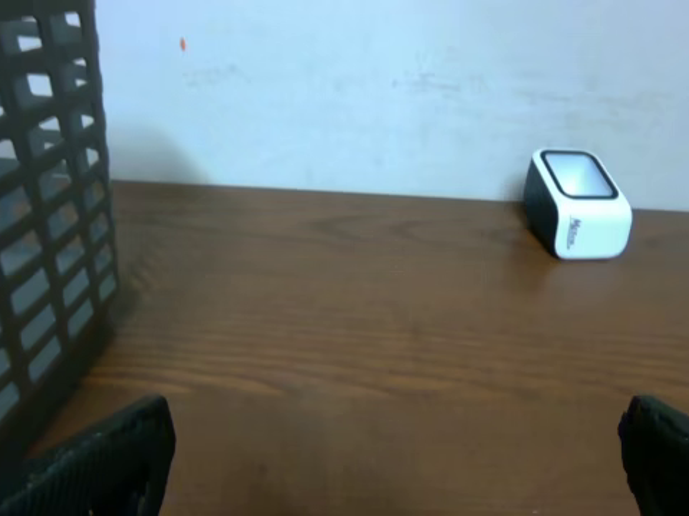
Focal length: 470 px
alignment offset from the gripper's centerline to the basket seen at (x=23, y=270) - 0.179 m left, then 0.031 m down
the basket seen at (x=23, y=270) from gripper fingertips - 0.222 m
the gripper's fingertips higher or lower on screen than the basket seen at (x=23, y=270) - lower
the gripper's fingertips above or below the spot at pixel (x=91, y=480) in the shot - above
